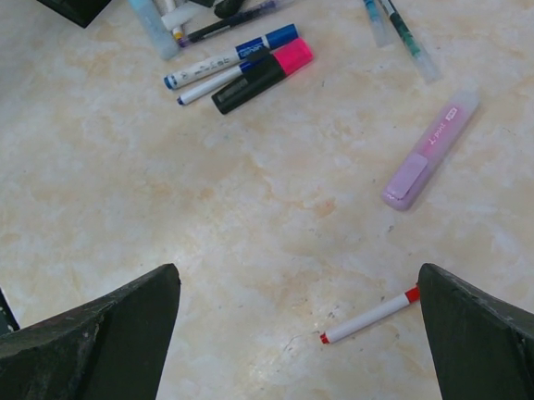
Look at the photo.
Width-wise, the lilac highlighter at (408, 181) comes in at 24 millimeters.
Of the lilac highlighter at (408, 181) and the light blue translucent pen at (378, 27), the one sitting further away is the light blue translucent pen.
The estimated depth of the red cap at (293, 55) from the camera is 383 millimeters.
